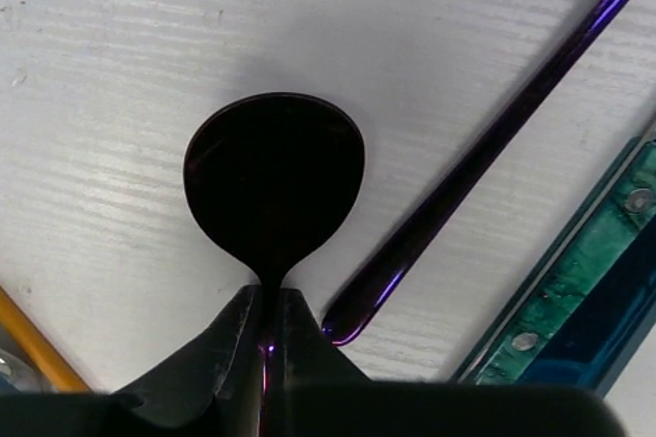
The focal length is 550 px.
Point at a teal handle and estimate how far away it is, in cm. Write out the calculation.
Position in the image: (536, 313)
Opposite edges: (553, 252), (593, 286)
Apparent size = √((593 - 553)² + (286 - 252)²) = 52 px
True size ≈ 1.3 cm
Distance = focal length × true size / apparent size = 550 × 1.3 / 52 = 13.8 cm
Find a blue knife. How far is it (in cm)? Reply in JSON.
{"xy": [586, 306], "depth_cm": 14.2}
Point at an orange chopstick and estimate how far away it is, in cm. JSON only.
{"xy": [52, 365], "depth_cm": 15.8}
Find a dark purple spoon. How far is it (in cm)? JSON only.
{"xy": [275, 162], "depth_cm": 12.1}
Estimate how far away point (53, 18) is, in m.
0.11
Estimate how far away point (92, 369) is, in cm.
16.2
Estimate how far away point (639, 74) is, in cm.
11.6
